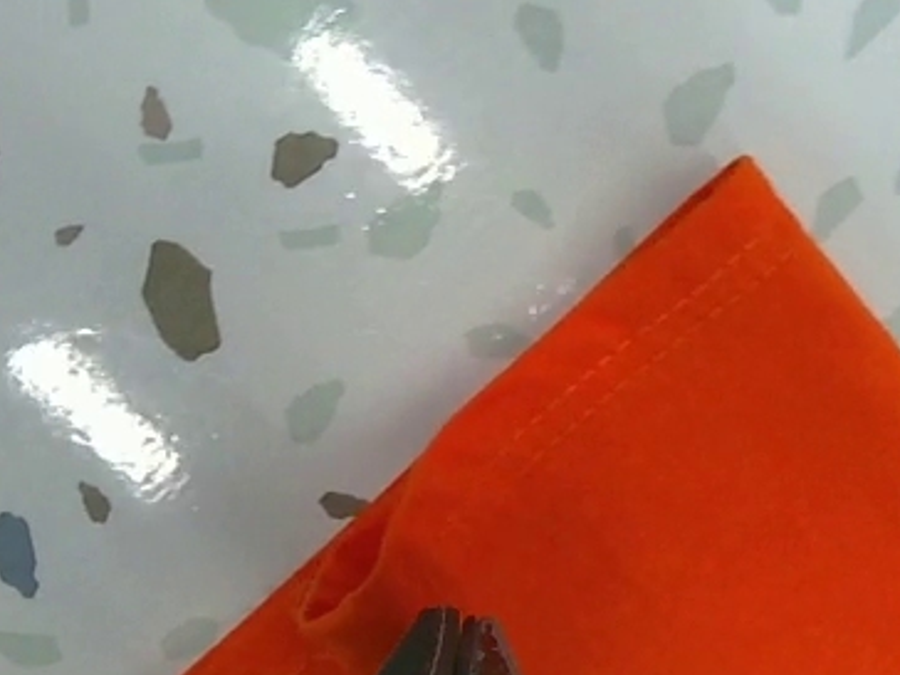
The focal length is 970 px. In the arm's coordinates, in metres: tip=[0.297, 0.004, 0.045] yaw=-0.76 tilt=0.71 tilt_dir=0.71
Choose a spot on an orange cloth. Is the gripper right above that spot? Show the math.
Orange cloth: pixel (770, 584)
Going straight down, the gripper lands at: (451, 588)
Error right in the image ~ 0.061 m
Error up in the image ~ 0.000 m
Image right, in the arm's axes = (cos(yaw), sin(yaw)) = (cos(-0.76), sin(-0.76)) = (0.725, -0.689)
Image up, in the arm's axes = (-sin(yaw), cos(yaw)) = (0.689, 0.725)
Move = error right * image right + error up * image up = 0.061 * (0.725, -0.689) + 0.000 * (0.689, 0.725) = (0.044, -0.042) m
Target = tip + move = (0.297, 0.004) + (0.044, -0.042) = (0.341, -0.038) m
Length of the move = sqrt(0.044**2 + (-0.042)**2) = 0.061 m
Lined up (within 0.02 m)? 0.061 >= 0.02, so no
